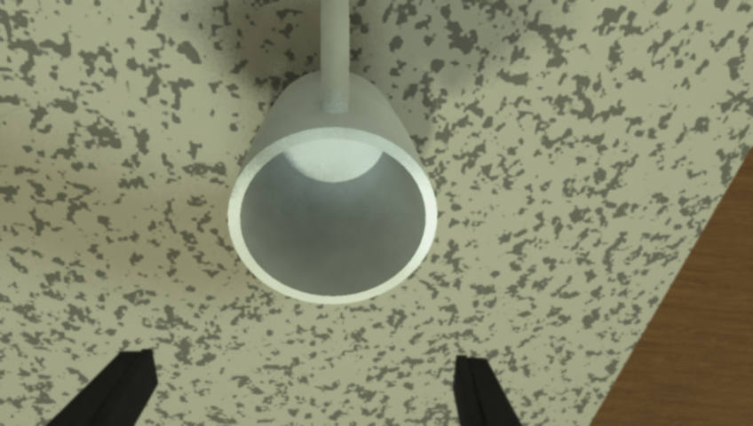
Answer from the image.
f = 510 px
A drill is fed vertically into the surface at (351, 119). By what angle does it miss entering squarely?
89 deg

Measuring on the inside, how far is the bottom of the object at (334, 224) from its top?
9.1 centimetres

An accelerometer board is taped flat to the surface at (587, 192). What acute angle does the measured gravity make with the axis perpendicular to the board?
0 deg

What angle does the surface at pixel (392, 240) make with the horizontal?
88 deg

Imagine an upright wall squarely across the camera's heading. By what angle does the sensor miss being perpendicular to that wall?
31 deg

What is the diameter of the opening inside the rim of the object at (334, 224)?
7.0 centimetres

